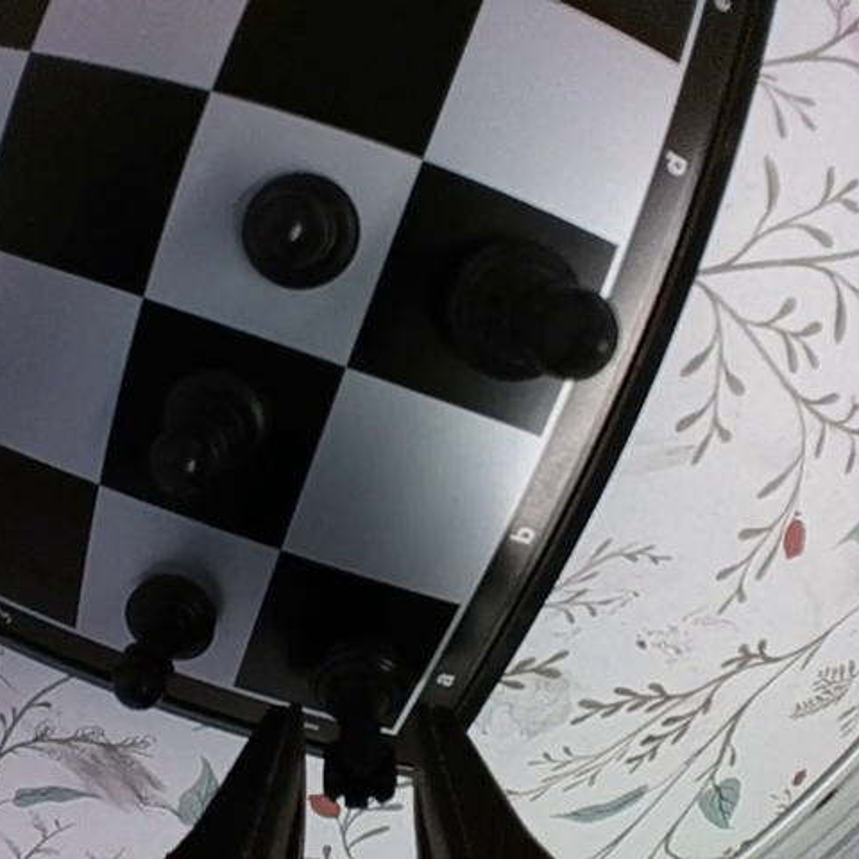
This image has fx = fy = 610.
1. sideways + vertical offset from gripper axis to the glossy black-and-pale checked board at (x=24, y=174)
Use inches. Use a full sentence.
To center the glossy black-and-pale checked board at (x=24, y=174) on the tool axis, the gripper moves 2.0in to the left and 3.4in up.
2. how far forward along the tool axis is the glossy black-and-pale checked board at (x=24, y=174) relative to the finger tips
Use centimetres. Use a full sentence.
Only counting the approach direction, the glossy black-and-pale checked board at (x=24, y=174) is forward of the fingertip plane by 2.5cm.
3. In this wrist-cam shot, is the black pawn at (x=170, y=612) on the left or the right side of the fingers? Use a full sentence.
Measured against the claw, the black pawn at (x=170, y=612) lies left.
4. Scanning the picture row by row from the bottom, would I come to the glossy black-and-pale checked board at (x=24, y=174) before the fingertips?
No.
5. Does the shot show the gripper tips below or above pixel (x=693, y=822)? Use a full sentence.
In the shot, the gripper tips are above pixel (x=693, y=822).
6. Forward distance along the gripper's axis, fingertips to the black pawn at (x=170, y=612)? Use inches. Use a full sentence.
The forward offset of the black pawn at (x=170, y=612) from the gripper's fingertips along the gripper's pointing direction is 0.3in.
